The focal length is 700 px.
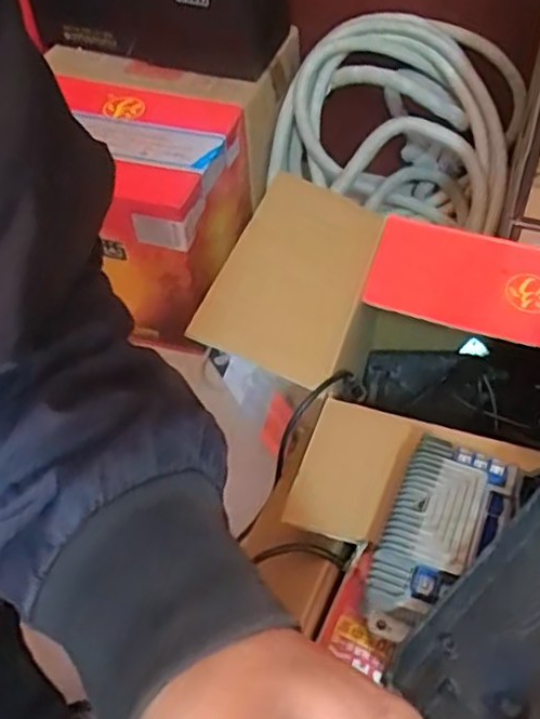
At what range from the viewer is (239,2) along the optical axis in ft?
3.092

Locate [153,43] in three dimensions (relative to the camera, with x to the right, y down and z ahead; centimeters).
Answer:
(-17.3, -47.0, 102.1)

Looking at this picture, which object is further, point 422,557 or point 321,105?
point 321,105

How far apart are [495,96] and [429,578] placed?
82.1 centimetres

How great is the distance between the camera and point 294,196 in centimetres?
85.2

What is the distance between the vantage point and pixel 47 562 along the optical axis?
28.4cm

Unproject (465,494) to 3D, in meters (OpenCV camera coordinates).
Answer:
(0.154, 0.104, 0.548)

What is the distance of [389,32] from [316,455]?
27.26 inches

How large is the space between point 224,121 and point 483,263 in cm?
43.9

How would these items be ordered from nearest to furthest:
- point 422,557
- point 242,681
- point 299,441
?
point 242,681 → point 422,557 → point 299,441

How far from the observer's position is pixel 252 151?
42.67 inches

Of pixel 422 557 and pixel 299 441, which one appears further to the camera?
pixel 299 441

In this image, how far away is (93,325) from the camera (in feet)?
1.088

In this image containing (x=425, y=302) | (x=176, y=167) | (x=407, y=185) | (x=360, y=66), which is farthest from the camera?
(x=407, y=185)

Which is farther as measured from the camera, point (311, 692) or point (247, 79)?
point (247, 79)

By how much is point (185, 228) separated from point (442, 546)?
52.2 cm

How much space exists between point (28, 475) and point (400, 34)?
94.6 centimetres

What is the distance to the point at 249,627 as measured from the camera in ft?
0.815

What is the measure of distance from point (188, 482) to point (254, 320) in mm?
447

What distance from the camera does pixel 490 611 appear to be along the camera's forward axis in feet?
1.642

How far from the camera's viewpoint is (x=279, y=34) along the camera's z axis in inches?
38.54

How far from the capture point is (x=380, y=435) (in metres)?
0.669

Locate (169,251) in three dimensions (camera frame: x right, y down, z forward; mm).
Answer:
(-128, -145, 935)
